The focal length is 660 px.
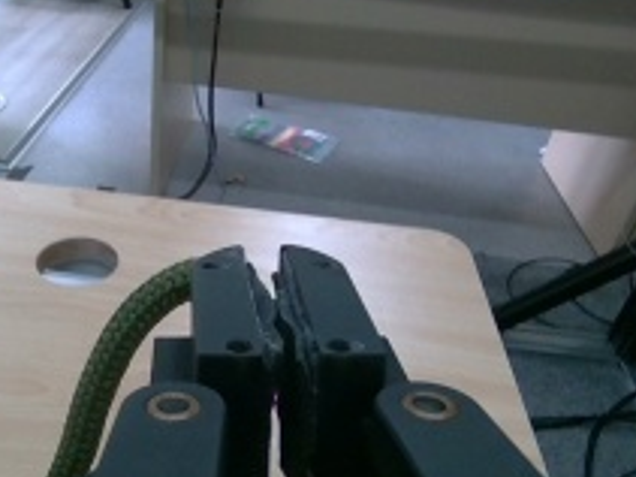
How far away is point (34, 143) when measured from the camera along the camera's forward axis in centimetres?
179.1

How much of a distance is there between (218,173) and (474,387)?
153.4 centimetres

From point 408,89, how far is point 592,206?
66.2 centimetres

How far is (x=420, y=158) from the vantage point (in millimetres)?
2090

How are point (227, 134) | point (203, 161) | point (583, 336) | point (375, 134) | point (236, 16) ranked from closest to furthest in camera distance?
point (236, 16) → point (583, 336) → point (203, 161) → point (227, 134) → point (375, 134)

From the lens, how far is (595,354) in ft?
4.731

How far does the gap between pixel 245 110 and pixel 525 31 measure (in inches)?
39.46

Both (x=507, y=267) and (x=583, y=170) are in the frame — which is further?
(x=583, y=170)

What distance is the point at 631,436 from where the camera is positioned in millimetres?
1276

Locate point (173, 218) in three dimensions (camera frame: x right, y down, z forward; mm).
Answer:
(-98, -13, 436)

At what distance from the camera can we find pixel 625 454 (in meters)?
1.236

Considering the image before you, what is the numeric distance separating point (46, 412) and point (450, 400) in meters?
0.260

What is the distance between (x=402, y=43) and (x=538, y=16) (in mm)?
265

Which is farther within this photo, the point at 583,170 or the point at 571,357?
the point at 583,170

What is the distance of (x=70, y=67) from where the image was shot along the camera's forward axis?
2284 millimetres

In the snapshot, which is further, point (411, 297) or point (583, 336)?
point (583, 336)

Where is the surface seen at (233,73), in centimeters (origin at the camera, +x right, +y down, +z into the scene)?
(-19.1, -36.4, 146.2)

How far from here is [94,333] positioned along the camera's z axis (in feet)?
1.091

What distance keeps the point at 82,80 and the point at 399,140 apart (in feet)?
3.578

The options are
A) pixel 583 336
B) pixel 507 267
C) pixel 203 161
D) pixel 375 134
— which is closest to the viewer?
pixel 583 336

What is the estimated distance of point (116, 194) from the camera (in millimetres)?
448

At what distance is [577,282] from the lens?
136.6cm

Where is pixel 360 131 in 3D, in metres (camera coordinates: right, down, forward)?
(0.126, -0.344, 2.189)
